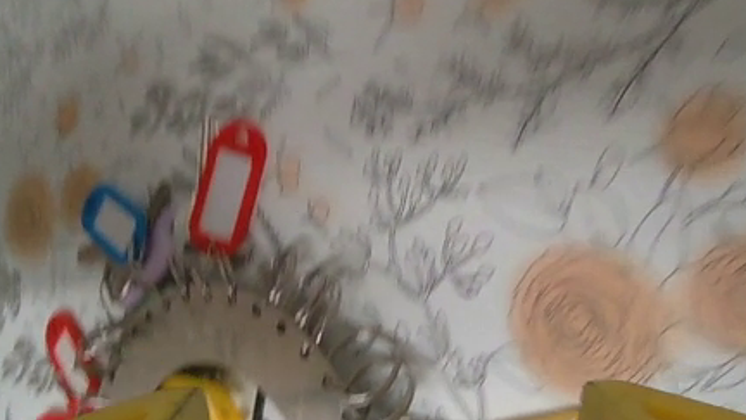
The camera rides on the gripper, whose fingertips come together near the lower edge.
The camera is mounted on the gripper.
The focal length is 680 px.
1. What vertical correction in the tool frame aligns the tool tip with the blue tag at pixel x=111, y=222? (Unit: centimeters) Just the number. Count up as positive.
-7.1
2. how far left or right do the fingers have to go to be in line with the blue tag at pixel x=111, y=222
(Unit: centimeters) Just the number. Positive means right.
-11.4
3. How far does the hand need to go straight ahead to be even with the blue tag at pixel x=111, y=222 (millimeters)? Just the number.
173
